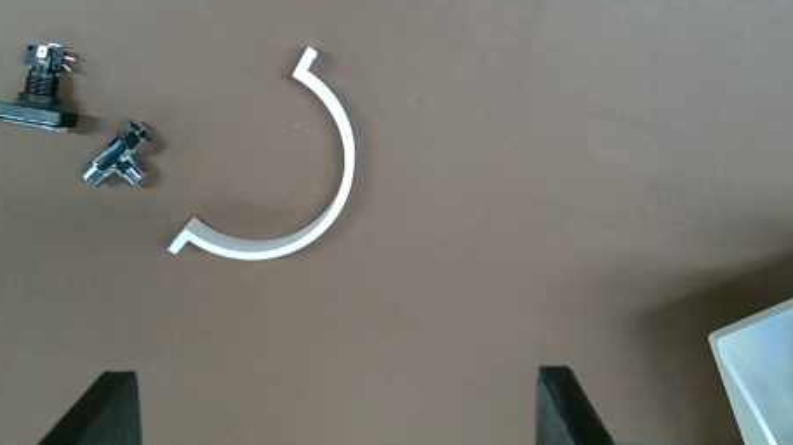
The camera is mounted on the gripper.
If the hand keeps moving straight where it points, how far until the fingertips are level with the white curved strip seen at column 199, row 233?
about 369 mm
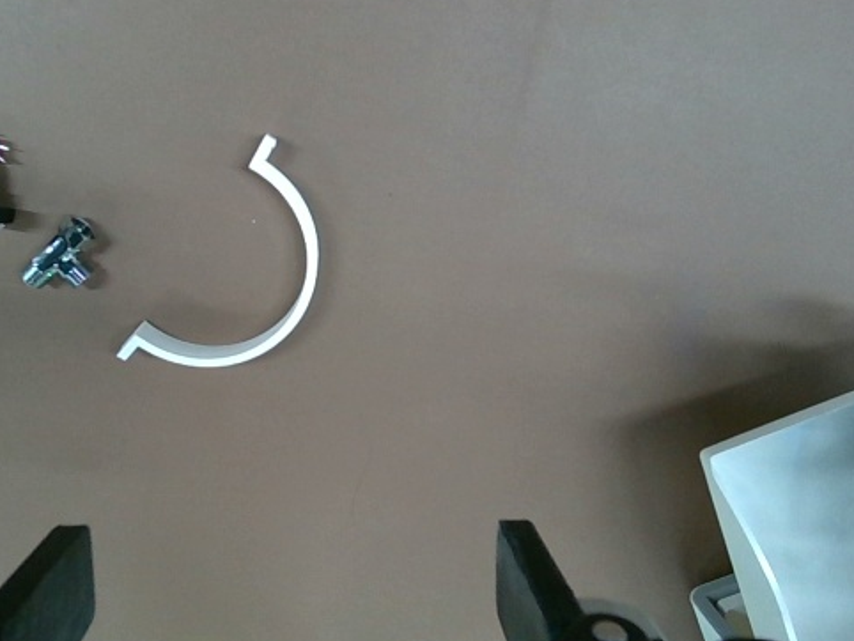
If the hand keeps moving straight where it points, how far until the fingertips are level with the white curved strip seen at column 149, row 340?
about 343 mm
